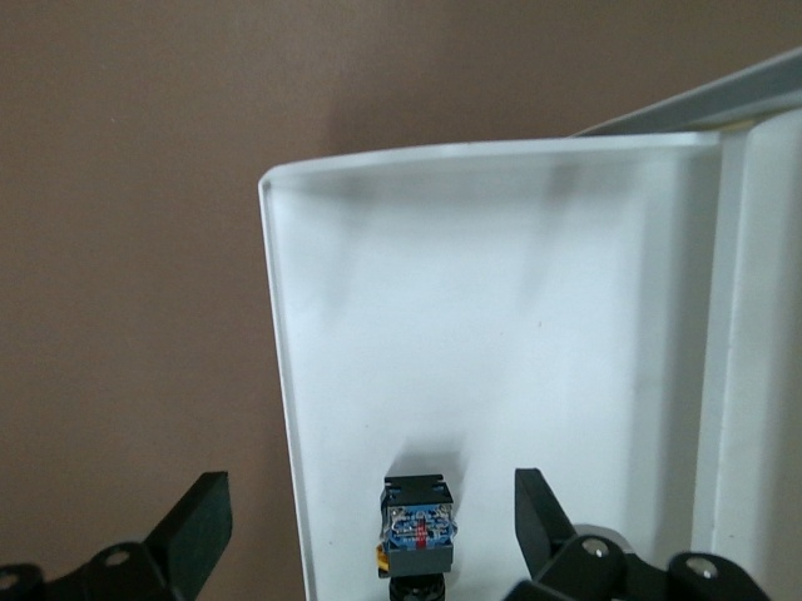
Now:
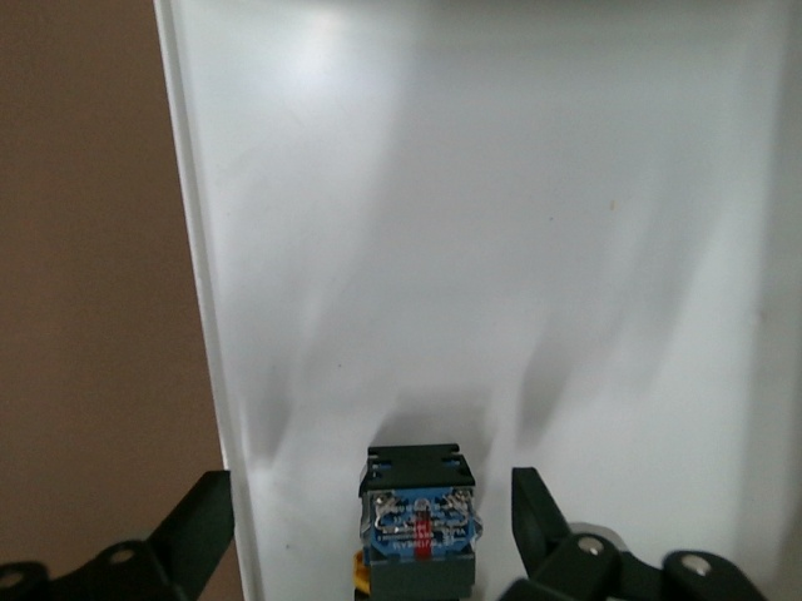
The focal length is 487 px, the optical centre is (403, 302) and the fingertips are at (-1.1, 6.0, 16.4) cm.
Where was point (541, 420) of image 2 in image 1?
[496, 458]
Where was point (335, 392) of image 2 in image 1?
[364, 442]
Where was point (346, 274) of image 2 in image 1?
[373, 370]
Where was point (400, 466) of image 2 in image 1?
[406, 490]
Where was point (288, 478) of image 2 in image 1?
[332, 499]
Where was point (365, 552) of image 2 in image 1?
[384, 545]
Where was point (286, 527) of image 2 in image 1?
[330, 530]
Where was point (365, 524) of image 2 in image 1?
[385, 527]
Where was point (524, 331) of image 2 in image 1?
[485, 402]
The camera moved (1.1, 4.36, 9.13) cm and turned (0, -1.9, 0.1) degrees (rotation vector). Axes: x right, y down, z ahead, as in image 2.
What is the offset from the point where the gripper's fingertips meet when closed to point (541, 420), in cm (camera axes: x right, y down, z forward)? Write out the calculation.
Match in image 1: (496, 458)
Lens distortion: small
With the camera's turn undone = (496, 458) rotated by (0, 1.9, -0.1) degrees = (513, 459)
Parallax in y = 459 - 420 = 39 px
Pixels from centre = 459 - 302 = 157 px
Depth = (focal length * move down - pixels from centre * move ahead) / parallax = (487 * 4.36 - 157 * 9.13) / 39 = (2123.32 - 1433.41) / 39 = 689.91 / 39 = 17.7 cm
Right of the camera = (x - centre x) * depth / focal length = (541 - 403) * 17.7 / 487 = 5.0 cm
Down from the camera = (y - centre y) * depth / focal length = (420 - 302) * 17.7 / 487 = 4.3 cm
From the fingertips = (right, down, depth) - fingertips = (5.0, 4.3, 17.7) - (-1.1, 6.0, 16.4) = (6.1, -1.7, 1.3) cm
Would closing now pinch that exact spot? no
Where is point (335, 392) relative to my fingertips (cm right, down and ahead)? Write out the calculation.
Match in image 1: (364, 442)
Lens distortion: small
With the camera's turn undone = (364, 442) rotated by (0, 1.9, -0.1) degrees = (380, 442)
Parallax in y = 442 - 392 = 50 px
Pixels from centre = 442 - 302 = 140 px
Depth = (focal length * move down - pixels from centre * move ahead) / parallax = (487 * 4.36 - 140 * 9.13) / 50 = (2123.32 - 1278.2) / 50 = 845.12 / 50 = 16.9 cm
Right of the camera = (x - centre x) * depth / focal length = (335 - 403) * 16.9 / 487 = -2.4 cm
Down from the camera = (y - centre y) * depth / focal length = (392 - 302) * 16.9 / 487 = 3.1 cm
From the fingertips = (right, down, depth) - fingertips = (-2.4, 3.1, 16.9) - (-1.1, 6.0, 16.4) = (-1.3, -2.9, 0.5) cm
Would closing now pinch that exact spot? no
